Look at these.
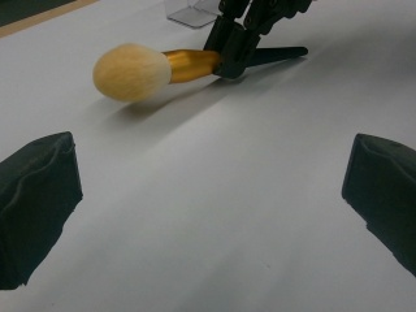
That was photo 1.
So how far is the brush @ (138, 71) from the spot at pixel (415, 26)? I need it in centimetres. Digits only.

32.2

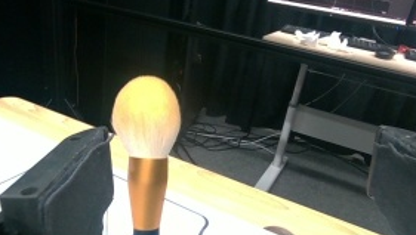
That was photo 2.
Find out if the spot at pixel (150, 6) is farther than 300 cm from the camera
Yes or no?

no

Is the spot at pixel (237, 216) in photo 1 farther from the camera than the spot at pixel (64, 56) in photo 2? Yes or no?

no

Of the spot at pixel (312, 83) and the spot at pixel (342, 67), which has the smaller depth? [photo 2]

spot at pixel (342, 67)

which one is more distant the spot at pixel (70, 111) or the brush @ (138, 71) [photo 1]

spot at pixel (70, 111)

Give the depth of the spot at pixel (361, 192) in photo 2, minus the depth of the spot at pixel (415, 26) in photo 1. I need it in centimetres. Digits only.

142.2

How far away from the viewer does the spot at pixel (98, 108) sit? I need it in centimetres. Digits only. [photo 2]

159.3

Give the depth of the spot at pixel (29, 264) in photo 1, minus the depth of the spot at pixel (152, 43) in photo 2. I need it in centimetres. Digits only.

-145.3

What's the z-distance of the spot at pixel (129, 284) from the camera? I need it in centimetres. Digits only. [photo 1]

13.7

